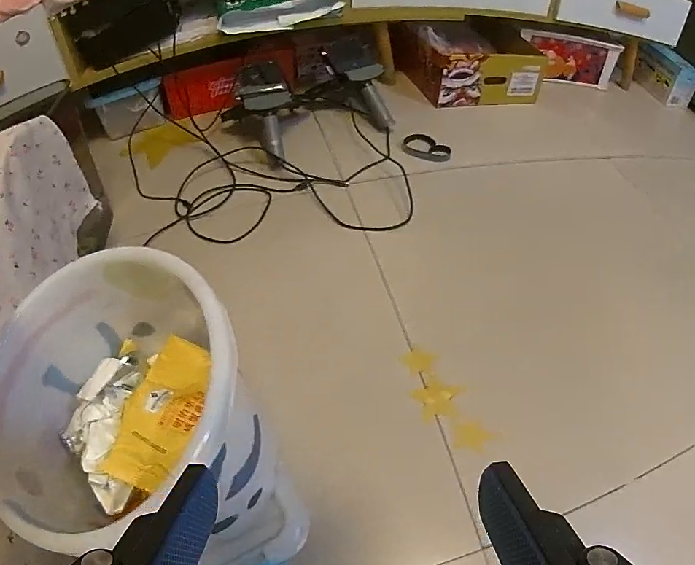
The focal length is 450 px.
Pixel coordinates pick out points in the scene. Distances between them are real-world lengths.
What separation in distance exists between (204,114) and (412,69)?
1.523 ft

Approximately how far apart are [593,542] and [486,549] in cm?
13.9

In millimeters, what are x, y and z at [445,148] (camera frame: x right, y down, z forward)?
(178, -253, 798)

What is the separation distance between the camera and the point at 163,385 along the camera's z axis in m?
0.265

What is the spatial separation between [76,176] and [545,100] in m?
0.993

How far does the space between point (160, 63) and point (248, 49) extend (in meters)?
0.181

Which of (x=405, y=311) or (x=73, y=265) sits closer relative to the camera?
(x=73, y=265)

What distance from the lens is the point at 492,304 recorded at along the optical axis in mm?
598

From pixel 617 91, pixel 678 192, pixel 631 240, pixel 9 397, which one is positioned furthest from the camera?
pixel 617 91

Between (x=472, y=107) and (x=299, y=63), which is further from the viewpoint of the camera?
(x=472, y=107)

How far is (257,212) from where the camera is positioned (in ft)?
2.324

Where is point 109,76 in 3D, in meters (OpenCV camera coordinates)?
(-0.441, -0.409, 0.704)

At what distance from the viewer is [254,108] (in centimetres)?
73.4

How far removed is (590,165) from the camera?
807 millimetres

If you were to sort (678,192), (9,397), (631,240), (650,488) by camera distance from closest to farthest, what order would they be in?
(9,397) → (650,488) → (631,240) → (678,192)

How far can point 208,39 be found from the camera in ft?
2.389

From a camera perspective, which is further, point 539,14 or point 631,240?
point 539,14

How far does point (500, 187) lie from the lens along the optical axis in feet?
2.454

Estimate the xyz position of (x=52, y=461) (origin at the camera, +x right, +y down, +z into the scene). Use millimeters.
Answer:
(-213, 119, 251)

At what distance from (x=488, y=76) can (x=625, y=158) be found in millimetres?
348

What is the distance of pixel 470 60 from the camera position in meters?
0.824

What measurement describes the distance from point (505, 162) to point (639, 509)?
631 mm

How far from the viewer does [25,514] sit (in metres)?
0.174
